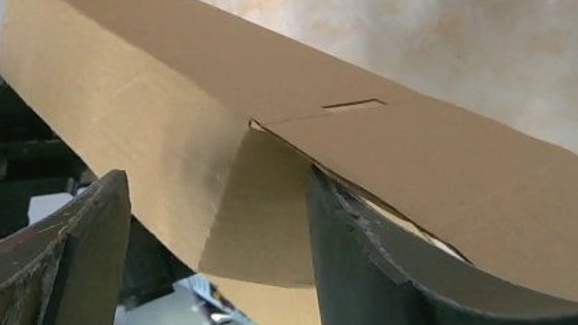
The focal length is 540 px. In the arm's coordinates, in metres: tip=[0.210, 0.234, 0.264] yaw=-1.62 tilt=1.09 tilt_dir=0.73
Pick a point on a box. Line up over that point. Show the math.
Box: pixel (219, 111)
Where the gripper would land: (221, 178)
Error right in the picture ≈ -0.006 m
Error up in the picture ≈ 0.017 m
Picture right, in the arm's axes = (cos(yaw), sin(yaw)) = (cos(-1.62), sin(-1.62)) = (-0.049, -0.999)
Picture up, in the arm's axes = (-sin(yaw), cos(yaw)) = (0.999, -0.049)
Move = error right × picture right + error up × picture up = -0.006 × (-0.049, -0.999) + 0.017 × (0.999, -0.049) = (0.017, 0.005) m
New position = tip + move = (0.210, 0.234) + (0.017, 0.005) = (0.227, 0.239) m
Length of the move = √(0.017² + 0.005²) = 0.018 m
Lined up before moving (within 0.02 m)? 0.018 < 0.02, so yes
